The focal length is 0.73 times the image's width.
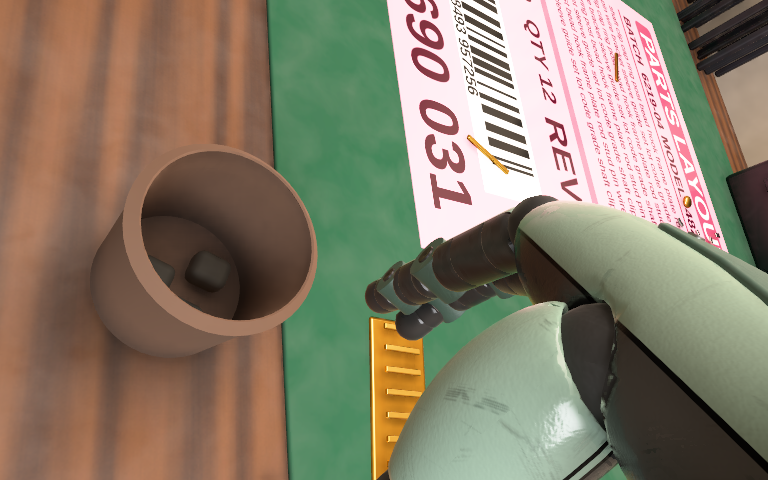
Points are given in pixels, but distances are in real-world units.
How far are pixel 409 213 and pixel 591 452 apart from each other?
469 millimetres

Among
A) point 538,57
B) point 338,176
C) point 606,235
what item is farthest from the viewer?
point 538,57

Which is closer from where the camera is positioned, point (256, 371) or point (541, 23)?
point (256, 371)

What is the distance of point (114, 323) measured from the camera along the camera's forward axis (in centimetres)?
33.3

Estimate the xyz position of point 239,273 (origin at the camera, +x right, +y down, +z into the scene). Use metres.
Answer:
(-0.104, 0.024, 0.406)

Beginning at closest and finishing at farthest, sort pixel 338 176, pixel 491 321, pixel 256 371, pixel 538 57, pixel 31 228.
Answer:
pixel 31 228
pixel 256 371
pixel 338 176
pixel 491 321
pixel 538 57

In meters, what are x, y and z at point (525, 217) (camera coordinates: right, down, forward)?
(0.029, -0.005, 0.114)

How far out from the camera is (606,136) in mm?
875

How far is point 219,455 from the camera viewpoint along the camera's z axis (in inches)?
14.19

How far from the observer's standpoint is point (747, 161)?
1.431 metres

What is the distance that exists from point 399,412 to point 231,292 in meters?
0.162

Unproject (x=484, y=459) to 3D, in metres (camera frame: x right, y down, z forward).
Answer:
(0.013, 0.029, 0.075)

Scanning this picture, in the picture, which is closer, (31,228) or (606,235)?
(606,235)

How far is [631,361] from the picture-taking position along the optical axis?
6.7 centimetres

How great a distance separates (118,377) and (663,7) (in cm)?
142.0

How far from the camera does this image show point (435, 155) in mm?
592

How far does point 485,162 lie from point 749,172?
2.607 feet

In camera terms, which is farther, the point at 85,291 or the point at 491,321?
the point at 491,321

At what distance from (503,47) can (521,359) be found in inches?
29.80

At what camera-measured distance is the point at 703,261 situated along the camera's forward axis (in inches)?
2.95

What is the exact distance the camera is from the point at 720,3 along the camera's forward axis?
1.288m

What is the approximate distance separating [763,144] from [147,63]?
149.9 cm

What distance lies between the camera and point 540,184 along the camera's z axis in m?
0.705
